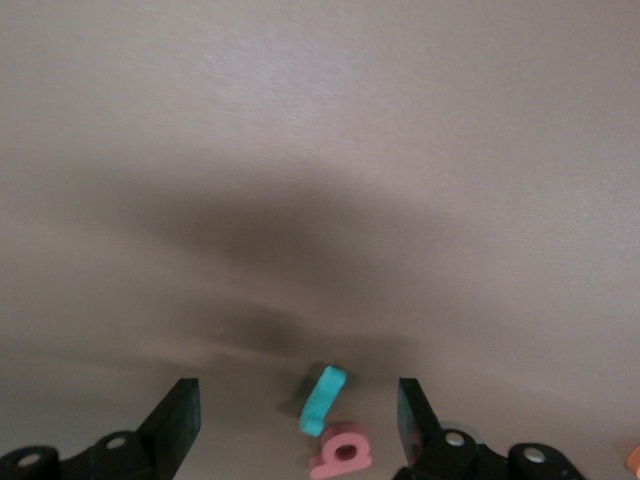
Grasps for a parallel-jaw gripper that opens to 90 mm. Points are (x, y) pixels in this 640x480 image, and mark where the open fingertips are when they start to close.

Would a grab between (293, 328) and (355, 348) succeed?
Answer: No

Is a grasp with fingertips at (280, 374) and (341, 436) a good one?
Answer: No

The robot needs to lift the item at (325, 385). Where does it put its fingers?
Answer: [[267, 381], [364, 421]]

